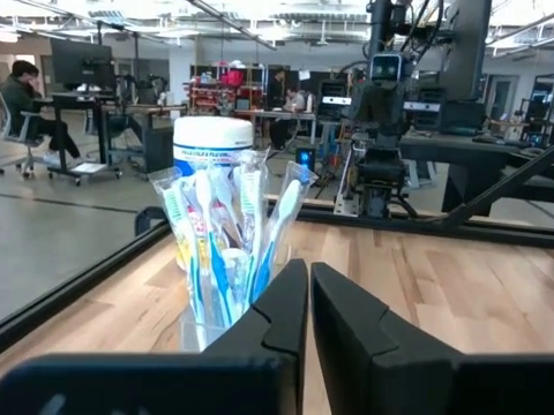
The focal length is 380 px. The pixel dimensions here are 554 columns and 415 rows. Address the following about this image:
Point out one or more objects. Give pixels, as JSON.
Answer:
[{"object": "station", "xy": [225, 259]}]

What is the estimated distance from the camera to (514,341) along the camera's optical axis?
424mm

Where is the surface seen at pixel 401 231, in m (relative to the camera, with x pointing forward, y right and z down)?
(0.752, 0.249, 0.048)

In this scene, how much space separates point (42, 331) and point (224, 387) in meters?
0.43

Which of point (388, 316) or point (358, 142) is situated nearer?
point (388, 316)

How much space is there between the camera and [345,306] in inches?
3.01

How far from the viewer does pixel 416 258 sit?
0.63 m

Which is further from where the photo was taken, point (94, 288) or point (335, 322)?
point (94, 288)

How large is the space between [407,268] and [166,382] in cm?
60.3

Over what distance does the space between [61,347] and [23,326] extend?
0.05 meters

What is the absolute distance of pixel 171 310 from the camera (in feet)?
1.42

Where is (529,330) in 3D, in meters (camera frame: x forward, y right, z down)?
(0.449, 0.306, 0.149)

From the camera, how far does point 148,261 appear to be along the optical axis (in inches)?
21.58

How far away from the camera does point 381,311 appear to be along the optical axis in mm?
73

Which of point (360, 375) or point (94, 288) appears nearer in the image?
point (360, 375)

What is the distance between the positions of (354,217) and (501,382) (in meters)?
0.74

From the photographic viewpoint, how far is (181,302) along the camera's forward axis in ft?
1.48

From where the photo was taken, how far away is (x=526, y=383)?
0.04 meters
